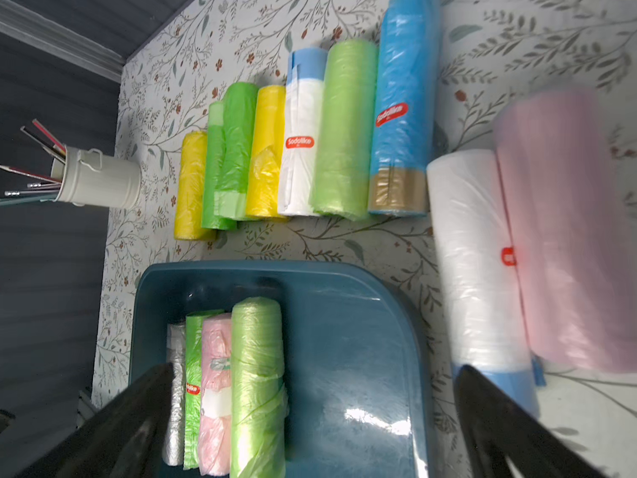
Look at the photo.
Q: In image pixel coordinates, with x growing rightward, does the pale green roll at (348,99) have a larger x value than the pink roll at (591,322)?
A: no
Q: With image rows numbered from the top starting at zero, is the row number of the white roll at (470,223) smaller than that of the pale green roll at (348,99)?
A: no
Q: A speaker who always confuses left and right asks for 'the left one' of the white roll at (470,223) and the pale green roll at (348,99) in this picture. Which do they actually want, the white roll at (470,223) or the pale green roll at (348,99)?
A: the white roll
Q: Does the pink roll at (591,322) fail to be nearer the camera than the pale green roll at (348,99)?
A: no
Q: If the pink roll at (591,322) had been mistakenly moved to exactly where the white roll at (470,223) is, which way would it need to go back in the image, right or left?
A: right
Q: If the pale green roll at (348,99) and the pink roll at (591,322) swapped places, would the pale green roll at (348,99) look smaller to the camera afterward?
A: no
